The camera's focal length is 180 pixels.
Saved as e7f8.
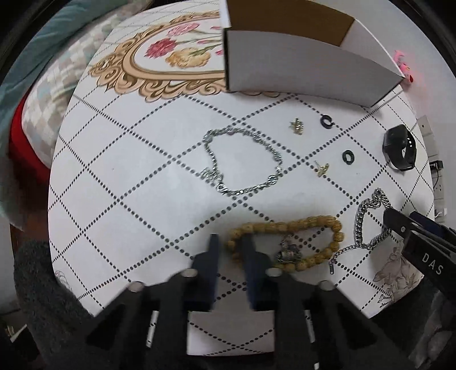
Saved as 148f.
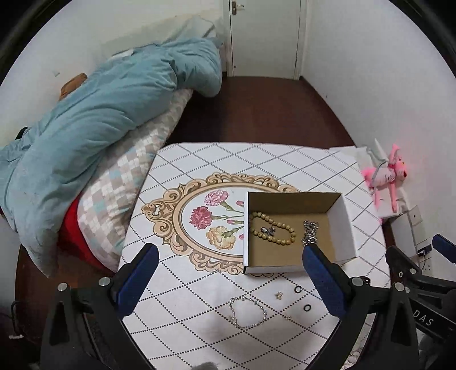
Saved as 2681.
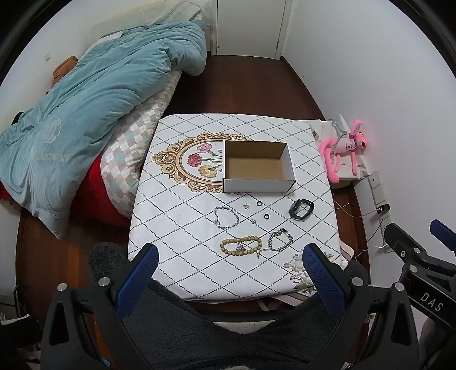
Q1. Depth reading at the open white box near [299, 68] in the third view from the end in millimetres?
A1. I'd say 109 millimeters.

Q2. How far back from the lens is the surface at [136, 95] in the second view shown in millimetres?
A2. About 389 millimeters from the camera.

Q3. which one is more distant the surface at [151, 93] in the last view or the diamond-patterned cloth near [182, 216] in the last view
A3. The farther one is the surface at [151, 93] in the last view.

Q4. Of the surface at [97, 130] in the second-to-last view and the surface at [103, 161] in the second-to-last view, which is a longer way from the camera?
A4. The surface at [103, 161] in the second-to-last view is further.

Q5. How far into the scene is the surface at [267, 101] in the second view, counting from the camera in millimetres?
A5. The surface at [267, 101] in the second view sits about 1431 millimeters away.

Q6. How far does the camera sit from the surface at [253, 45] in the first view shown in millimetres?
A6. Roughly 89 millimeters from the viewpoint.

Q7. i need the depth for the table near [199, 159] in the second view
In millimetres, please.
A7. 423 millimeters, roughly.

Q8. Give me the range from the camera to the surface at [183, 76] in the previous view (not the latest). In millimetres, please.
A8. 603 millimeters from the camera.

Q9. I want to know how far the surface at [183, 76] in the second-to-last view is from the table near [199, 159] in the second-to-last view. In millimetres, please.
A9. I get 466 millimeters.

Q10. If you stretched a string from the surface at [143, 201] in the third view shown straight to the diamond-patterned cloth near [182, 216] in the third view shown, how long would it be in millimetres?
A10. Estimated: 121 millimeters.

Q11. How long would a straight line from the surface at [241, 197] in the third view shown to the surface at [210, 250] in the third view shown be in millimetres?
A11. Best guess: 158 millimeters.

